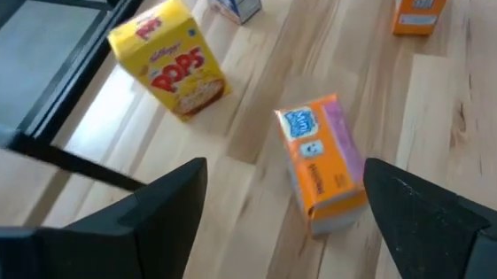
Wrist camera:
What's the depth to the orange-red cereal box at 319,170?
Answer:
16.2 centimeters
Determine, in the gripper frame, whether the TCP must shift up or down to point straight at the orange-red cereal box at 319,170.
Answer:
down
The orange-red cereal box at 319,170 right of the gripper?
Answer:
yes
